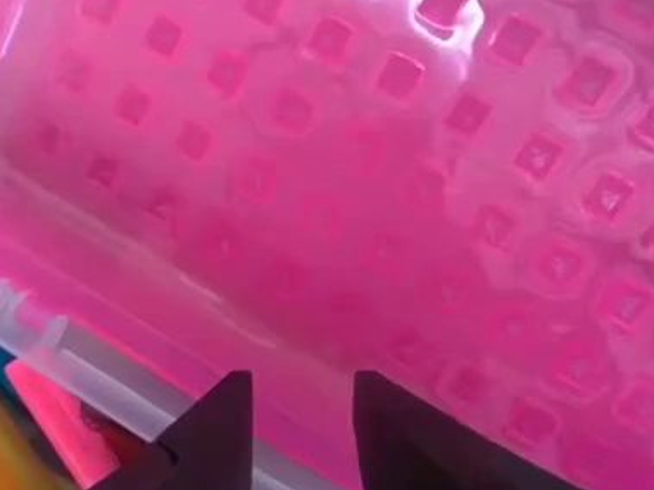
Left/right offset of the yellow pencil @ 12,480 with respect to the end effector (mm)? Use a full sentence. The left-right offset of the yellow pencil @ 12,480 with respect to the end effector is 61 millimetres to the left.
